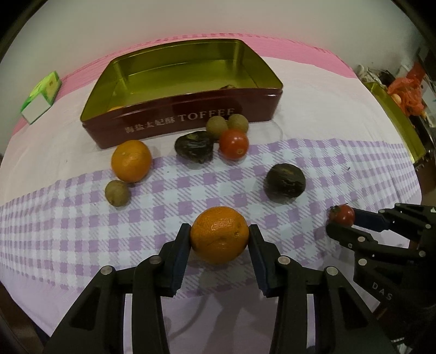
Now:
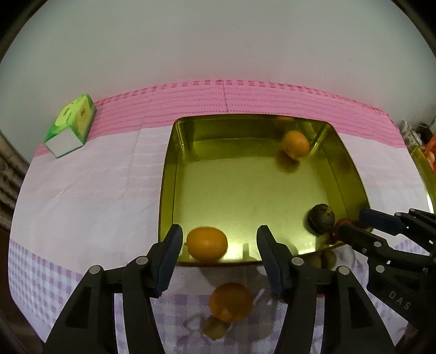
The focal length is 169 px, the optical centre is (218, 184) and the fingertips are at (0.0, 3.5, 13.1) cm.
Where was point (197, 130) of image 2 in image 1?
[132, 65]
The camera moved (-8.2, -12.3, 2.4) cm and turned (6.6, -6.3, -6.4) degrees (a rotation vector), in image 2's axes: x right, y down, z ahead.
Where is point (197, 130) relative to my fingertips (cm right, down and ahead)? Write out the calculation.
In image 1: (132, 65)
Lens distortion: too large to triangulate
Depth: about 22.5 cm
Right of the camera: about -2.9 cm
Down from the camera: about -7.6 cm
From the fingertips = (right, down, depth) - fingertips = (-2.9, -7.6, 22.5) - (0.0, 3.5, 13.1) = (-2.9, -11.1, 9.4) cm
Is that point where the fingertips would close? no
